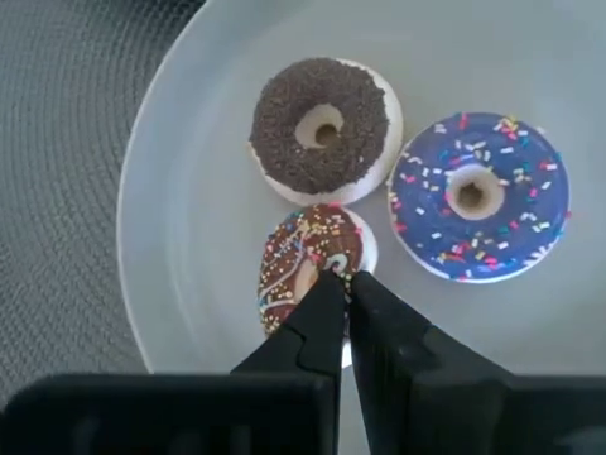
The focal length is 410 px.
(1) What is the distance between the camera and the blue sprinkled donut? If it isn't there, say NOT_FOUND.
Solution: 12.2 centimeters
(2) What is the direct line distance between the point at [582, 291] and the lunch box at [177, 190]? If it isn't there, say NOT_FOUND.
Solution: NOT_FOUND
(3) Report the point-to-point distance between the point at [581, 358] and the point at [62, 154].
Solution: 22.8 centimeters
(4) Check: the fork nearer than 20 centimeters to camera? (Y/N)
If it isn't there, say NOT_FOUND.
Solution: NOT_FOUND
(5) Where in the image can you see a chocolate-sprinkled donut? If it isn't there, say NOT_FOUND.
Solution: [321, 127]
